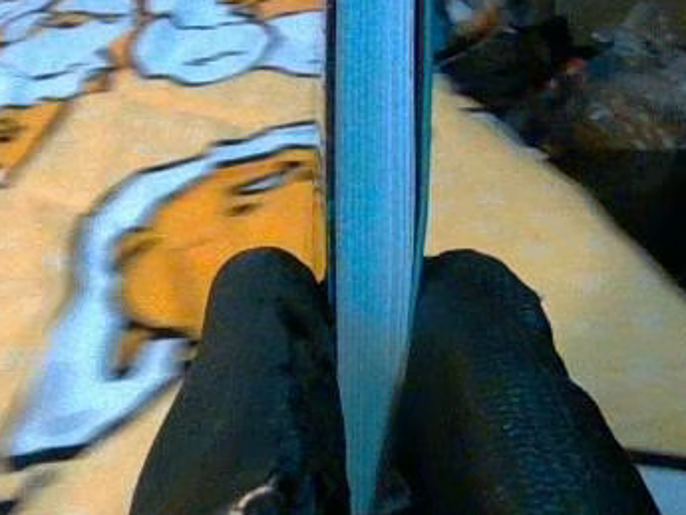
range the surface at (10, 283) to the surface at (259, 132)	15.7 cm
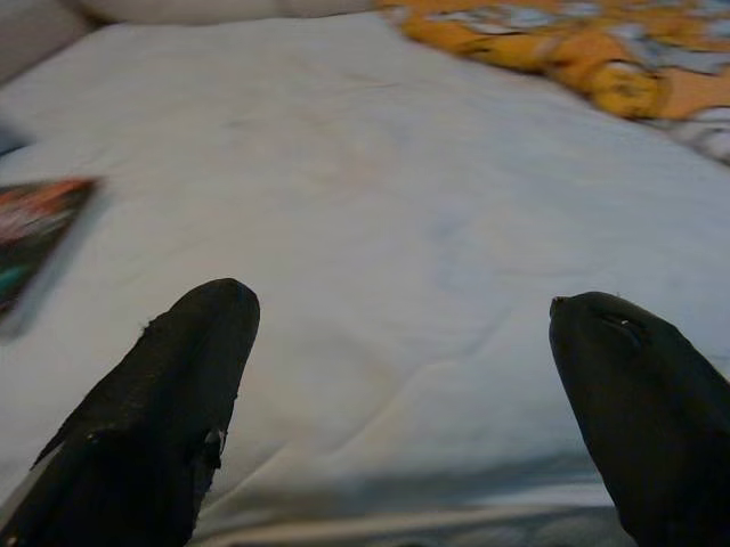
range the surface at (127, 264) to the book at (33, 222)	11.2 cm
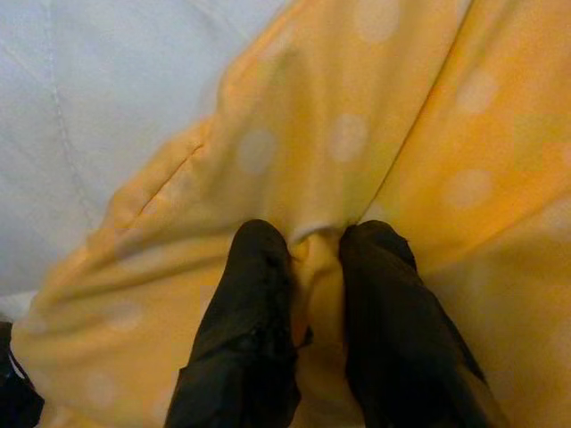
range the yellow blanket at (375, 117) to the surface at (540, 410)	7.6 cm
